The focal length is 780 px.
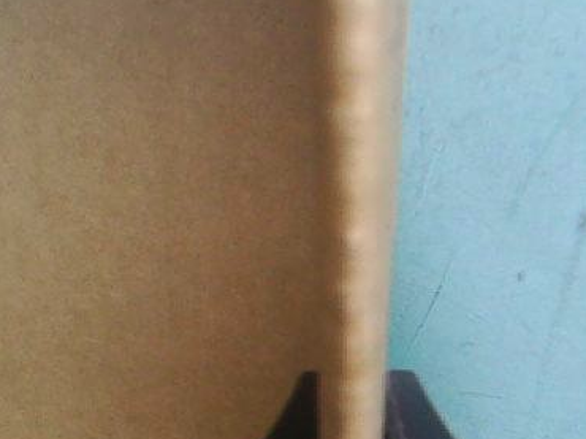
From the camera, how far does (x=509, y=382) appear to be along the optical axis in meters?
0.34

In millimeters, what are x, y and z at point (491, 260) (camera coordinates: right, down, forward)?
(88, 18, 342)

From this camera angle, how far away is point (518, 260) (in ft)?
1.12

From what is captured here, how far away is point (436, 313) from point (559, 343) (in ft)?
0.18

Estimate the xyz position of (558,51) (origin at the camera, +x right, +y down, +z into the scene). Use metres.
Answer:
(0.119, -0.075, 0.345)

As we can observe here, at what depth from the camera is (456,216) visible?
1.132 feet

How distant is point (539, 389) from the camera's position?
0.34m

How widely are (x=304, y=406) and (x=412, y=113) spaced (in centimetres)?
26.0

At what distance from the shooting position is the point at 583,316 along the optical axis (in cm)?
33.6

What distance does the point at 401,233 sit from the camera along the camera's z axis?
1.136 ft

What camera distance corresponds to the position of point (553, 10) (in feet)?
1.13

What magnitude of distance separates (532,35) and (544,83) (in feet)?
0.07

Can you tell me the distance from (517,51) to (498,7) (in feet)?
0.07

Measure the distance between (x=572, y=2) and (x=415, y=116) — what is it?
0.284 feet

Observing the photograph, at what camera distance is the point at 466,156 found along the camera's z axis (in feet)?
1.14

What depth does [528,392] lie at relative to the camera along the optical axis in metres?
0.34

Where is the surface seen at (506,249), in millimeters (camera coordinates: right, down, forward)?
(95, 13, 342)
